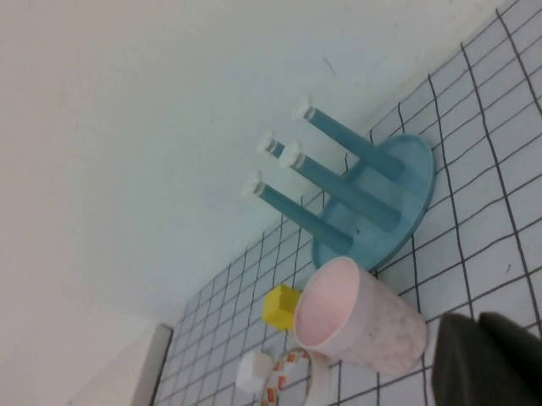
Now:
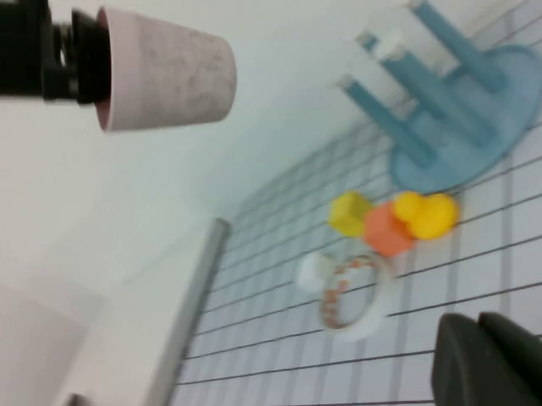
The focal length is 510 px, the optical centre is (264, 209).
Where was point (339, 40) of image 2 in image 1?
[252, 144]
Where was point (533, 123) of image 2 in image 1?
[430, 204]
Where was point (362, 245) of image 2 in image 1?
[295, 337]
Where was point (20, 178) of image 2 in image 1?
out of view
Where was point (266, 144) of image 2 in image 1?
[197, 245]
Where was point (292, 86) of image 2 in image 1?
[215, 189]
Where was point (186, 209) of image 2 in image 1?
[124, 319]
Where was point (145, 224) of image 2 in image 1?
[81, 341]
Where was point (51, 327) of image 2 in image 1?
out of view
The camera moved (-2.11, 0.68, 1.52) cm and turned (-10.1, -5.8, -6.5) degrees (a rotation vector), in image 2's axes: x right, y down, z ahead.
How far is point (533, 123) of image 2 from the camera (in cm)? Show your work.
Same point in image 1: (430, 204)
Lens distortion: small
Without the rotation = (430, 204) rotated by (10.1, 5.8, 6.5) degrees = (497, 134)
Shift in x = 497 − 533 = -36 px
Pixels from centre = 497 − 264 = 233 px
Depth = (focal length × move right − pixels from centre × move ahead) / shift = (510 × (-2.11) − 233 × 1.52) / (-36) = (-1076.1 − 354.16) / (-36) = -1430.26 / (-36) = 39.7 cm
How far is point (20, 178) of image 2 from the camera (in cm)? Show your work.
Same point in image 1: out of view, so can't triangulate
Estimated depth ≈ 88.8 cm
